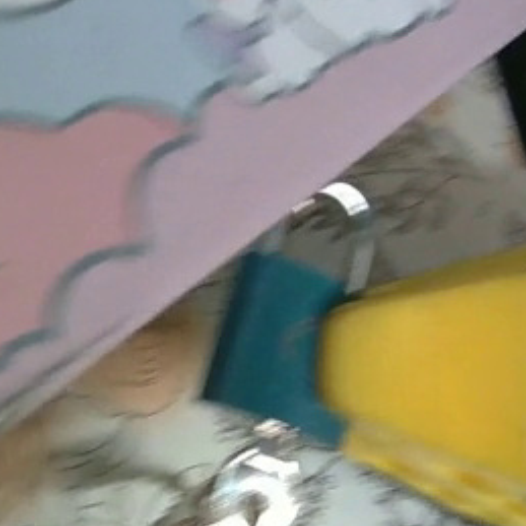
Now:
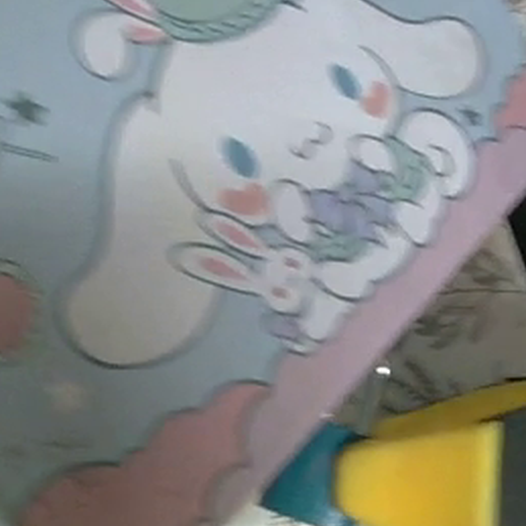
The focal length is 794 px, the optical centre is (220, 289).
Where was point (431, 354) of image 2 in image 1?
[393, 240]
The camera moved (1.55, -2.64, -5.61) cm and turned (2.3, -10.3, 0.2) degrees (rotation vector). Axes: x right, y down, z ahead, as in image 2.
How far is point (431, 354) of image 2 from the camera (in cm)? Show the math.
In image 1: (393, 240)
Lens distortion: small
With the camera's turn undone = (393, 240) rotated by (-2.3, 10.3, -0.2) degrees = (550, 269)
Shift in x = 550 − 431 = 119 px
Pixels from centre = 550 − 220 = 330 px
Depth = (focal length × move right − pixels from centre × move ahead) ÷ shift = (794 × 1.55 − 330 × (-5.61)) ÷ 119 = (1230.7 − (-1851.3)) ÷ 119 = 3082 ÷ 119 = 25.9 cm
